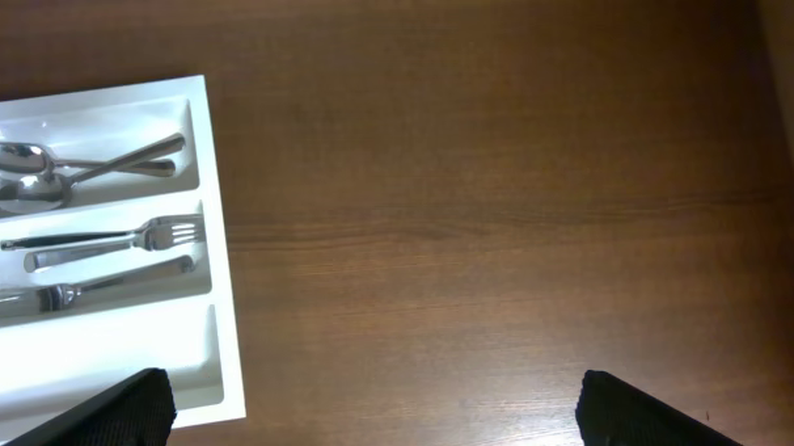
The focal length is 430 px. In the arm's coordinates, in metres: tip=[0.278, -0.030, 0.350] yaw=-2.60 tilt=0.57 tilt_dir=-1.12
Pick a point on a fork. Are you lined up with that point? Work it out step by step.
Fork: pixel (169, 231)
Where the gripper would land: (352, 315)
Error right in the picture ≈ -0.193 m
Error up in the picture ≈ 0.086 m
Picture right, in the arm's axes = (cos(yaw), sin(yaw)) = (cos(-2.60), sin(-2.60)) = (-0.857, -0.516)
Picture up, in the arm's axes = (-sin(yaw), cos(yaw)) = (0.516, -0.857)
Move = error right * picture right + error up * picture up = -0.193 * (-0.857, -0.516) + 0.086 * (0.516, -0.857) = (0.210, 0.026) m
Target = tip + move = (0.278, -0.030) + (0.210, 0.026) = (0.488, -0.004) m
Length of the move = sqrt(0.210^2 + 0.026^2) = 0.212 m
Lined up (within 0.02 m)? 0.212 >= 0.02, so no
